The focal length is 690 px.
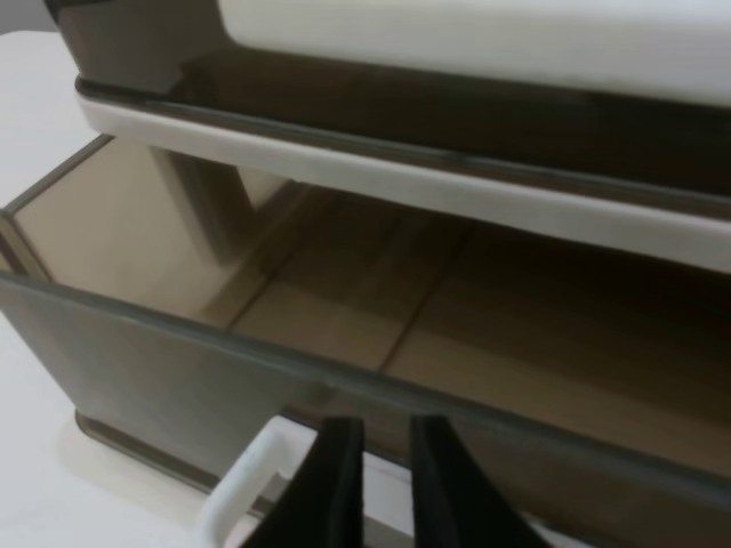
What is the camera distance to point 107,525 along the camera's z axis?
0.23 meters

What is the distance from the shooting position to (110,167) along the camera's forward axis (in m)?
0.24

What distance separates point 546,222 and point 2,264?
0.566ft

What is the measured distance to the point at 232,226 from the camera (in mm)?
293

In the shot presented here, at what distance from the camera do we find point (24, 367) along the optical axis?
0.904ft

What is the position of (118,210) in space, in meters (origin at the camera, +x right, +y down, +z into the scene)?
(-0.090, -0.023, 0.253)

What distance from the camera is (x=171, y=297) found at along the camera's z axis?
0.921 ft

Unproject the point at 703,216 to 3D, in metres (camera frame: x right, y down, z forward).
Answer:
(0.065, -0.011, 0.136)

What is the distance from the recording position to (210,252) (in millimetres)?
291

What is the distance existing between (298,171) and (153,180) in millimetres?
98

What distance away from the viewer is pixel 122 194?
9.94 inches

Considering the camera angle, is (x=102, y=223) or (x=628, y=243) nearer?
(x=628, y=243)

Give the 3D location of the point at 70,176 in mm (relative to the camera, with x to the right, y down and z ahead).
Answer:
(-100, -33, 236)

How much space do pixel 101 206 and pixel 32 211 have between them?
0.078ft

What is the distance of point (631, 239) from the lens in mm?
146

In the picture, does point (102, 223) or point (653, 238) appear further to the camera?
point (102, 223)

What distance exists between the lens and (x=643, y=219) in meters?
0.14

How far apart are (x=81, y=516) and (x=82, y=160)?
118 mm

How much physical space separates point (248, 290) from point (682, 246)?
19.6 centimetres
